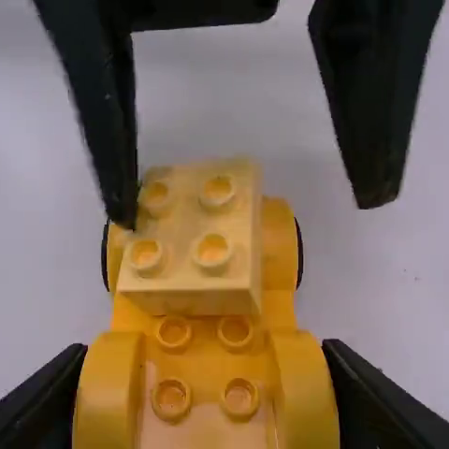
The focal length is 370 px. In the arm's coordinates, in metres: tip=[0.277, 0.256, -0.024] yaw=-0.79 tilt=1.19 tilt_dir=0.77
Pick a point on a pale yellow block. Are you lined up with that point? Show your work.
Pale yellow block: at (190, 234)
Going straight down, the gripper lands at: (207, 363)
Offset right in the image ~ -0.004 m
Offset up in the image ~ 0.023 m
Image right, in the arm's axes = (cos(yaw), sin(yaw)) = (cos(-0.79), sin(-0.79)) = (0.704, -0.710)
Image up, in the arm's axes = (-sin(yaw), cos(yaw)) = (0.710, 0.704)
Move = offset right * image right + offset up * image up = -0.004 * (0.704, -0.710) + 0.023 * (0.710, 0.704) = (0.014, 0.019) m
Target = tip + move = (0.277, 0.256) + (0.014, 0.019) = (0.291, 0.275) m
Distance to move = sqrt(0.014**2 + 0.019**2) = 0.024 m
Lined up (within 0.02 m)? 0.024 >= 0.02, so no
